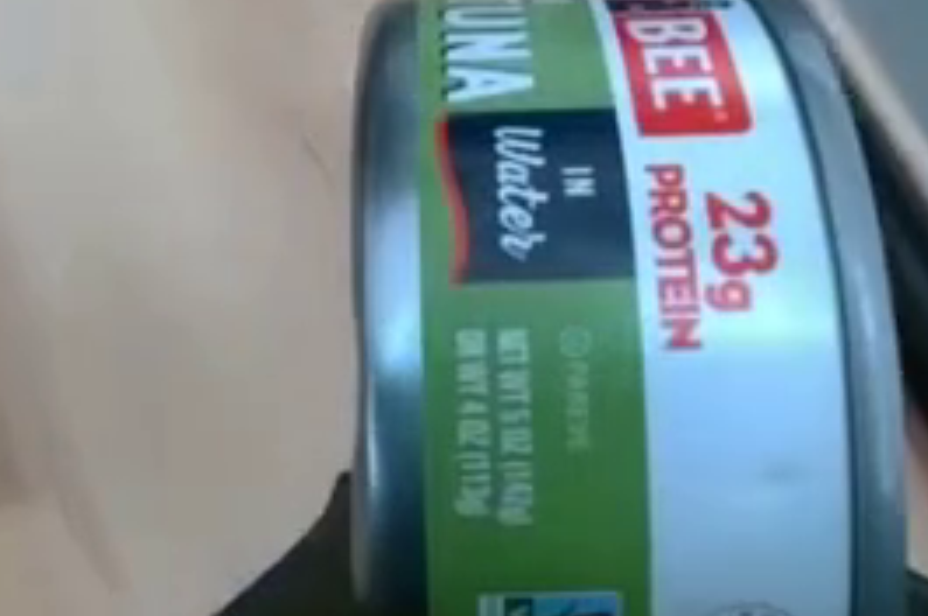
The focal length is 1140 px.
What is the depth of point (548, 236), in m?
0.075
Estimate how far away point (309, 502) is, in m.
0.237
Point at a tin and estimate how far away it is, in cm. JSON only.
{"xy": [632, 509], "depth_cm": 7.1}
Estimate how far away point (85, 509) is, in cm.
22.9
